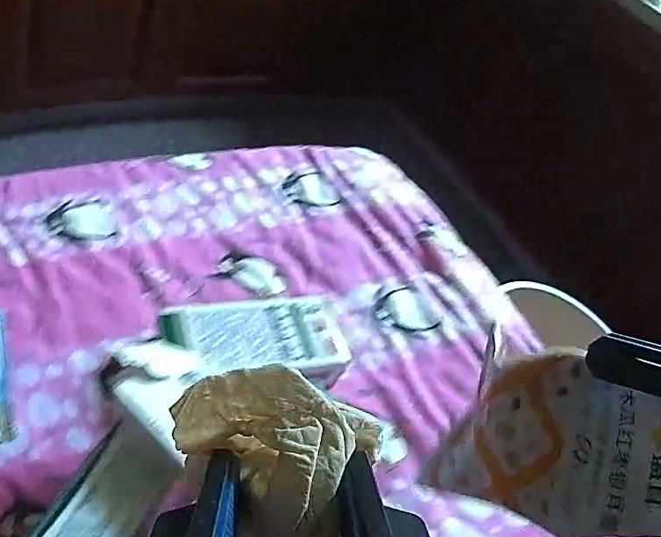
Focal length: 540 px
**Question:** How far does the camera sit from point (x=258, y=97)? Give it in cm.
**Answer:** 153.7 centimeters

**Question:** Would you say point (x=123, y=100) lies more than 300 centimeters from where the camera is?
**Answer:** no

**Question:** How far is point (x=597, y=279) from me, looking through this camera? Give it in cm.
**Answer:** 128.6 centimeters

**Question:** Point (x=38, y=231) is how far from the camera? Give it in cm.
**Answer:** 34.2 centimeters

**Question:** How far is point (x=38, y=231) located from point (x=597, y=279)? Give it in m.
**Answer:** 1.300 meters

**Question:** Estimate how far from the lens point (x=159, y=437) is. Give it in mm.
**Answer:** 201 millimeters

